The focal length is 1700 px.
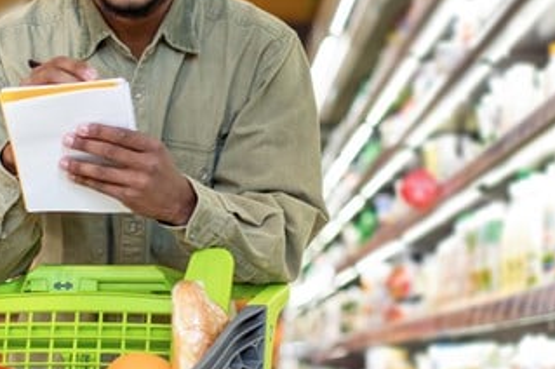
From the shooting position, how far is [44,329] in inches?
80.2

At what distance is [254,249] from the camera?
2.06 meters

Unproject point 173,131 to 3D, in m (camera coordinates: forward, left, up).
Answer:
(2.20, 0.13, 0.07)

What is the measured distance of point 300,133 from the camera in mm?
2194

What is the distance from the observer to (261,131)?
85.6 inches

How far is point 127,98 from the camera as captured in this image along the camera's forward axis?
1810 mm

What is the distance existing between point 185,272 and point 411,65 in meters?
3.78

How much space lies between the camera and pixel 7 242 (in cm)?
208

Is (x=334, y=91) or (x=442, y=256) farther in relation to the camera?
(x=334, y=91)

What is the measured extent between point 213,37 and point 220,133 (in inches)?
4.9

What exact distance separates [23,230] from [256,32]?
0.41 meters

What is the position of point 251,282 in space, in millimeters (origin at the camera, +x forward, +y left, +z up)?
(2135, 33, -123)

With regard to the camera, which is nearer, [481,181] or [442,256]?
[481,181]

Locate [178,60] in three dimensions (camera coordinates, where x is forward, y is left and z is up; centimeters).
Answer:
(218, 13, 16)

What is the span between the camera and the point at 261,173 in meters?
2.16

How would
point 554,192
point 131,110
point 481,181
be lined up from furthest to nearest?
point 481,181, point 554,192, point 131,110

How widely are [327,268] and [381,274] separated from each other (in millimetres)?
2336

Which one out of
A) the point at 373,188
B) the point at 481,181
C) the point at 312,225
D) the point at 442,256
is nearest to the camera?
the point at 312,225

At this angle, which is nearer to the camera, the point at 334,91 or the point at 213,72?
the point at 213,72

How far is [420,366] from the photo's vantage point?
6343mm

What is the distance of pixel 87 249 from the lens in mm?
2248

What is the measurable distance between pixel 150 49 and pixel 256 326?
45cm

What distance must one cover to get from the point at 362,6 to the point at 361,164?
159 centimetres
